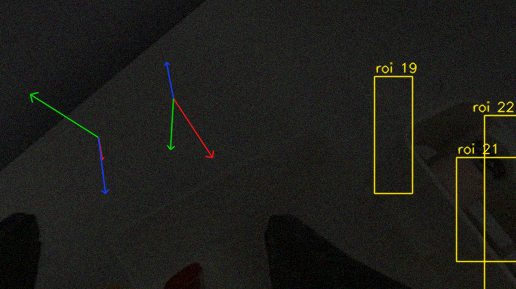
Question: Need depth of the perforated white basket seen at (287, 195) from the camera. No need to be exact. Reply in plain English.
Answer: I'd estimate 340 mm.

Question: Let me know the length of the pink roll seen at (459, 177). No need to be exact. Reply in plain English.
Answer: I'd put the pink roll seen at (459, 177) at 22 mm.

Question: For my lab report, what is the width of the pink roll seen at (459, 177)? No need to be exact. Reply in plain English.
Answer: The pink roll seen at (459, 177): about 15 mm.

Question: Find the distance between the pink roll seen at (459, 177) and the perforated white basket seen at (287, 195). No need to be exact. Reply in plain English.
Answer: The distance is about 121 mm.

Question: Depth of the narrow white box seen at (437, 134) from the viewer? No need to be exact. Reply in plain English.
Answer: The narrow white box seen at (437, 134) sits about 247 mm away.

